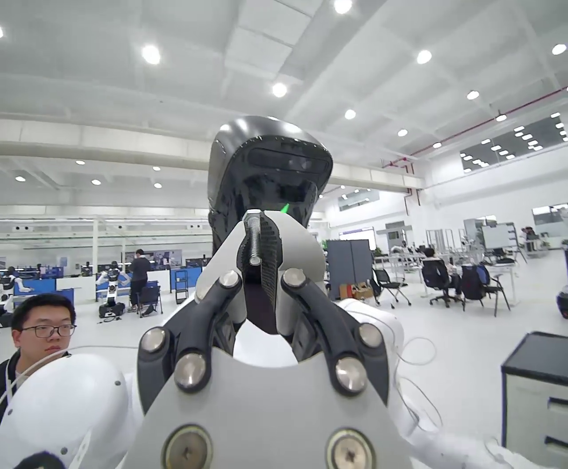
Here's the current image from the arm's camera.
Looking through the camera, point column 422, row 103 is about 15 ft away.
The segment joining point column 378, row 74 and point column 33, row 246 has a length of 29 ft.
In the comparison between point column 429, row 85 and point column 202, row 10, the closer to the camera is point column 202, row 10.
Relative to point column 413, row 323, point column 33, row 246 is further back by 7 ft.
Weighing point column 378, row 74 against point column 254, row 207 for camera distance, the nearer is point column 254, row 207.
